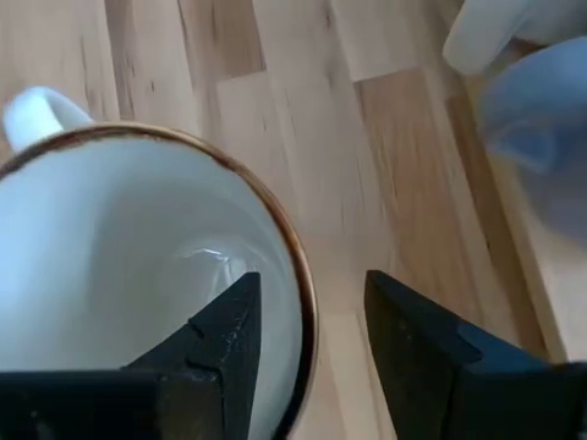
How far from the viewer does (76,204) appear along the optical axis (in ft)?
0.369

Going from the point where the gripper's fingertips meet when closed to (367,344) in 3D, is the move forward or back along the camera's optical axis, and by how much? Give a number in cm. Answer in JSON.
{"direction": "forward", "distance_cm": 8.7}

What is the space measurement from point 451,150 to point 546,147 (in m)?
0.088

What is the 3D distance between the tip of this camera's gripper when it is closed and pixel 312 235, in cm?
9.7

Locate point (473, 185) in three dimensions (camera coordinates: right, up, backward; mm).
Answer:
(92, 18, -206)

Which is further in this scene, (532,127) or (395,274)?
(395,274)

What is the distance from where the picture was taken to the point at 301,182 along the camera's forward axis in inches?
8.30

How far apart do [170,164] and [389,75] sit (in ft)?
0.503

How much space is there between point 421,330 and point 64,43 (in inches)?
10.25

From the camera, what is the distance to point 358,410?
0.191m

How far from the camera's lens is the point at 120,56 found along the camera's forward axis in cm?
22.9

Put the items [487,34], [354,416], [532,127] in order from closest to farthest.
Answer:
[532,127], [487,34], [354,416]

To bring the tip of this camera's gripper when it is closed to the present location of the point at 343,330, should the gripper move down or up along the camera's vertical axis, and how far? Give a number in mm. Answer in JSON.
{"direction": "down", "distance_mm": 36}

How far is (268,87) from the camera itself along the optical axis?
221mm

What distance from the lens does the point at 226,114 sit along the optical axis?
0.219 meters

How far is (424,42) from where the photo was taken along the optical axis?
0.721ft

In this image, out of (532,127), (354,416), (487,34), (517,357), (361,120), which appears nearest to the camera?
(517,357)

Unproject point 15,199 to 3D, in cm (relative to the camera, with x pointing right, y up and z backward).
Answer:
(-7.2, 0.5, -9.9)

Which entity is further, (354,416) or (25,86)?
(25,86)

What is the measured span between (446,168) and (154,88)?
0.167m

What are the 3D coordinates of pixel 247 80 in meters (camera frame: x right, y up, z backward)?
(-0.026, 0.079, -0.222)

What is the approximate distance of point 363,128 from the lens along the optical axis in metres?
0.214

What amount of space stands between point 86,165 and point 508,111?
105 mm

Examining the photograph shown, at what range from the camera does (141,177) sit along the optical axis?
0.115 metres

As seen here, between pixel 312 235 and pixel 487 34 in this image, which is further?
pixel 312 235

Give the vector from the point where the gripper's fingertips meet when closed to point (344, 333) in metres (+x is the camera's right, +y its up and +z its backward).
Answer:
(0.019, -0.037, -0.088)
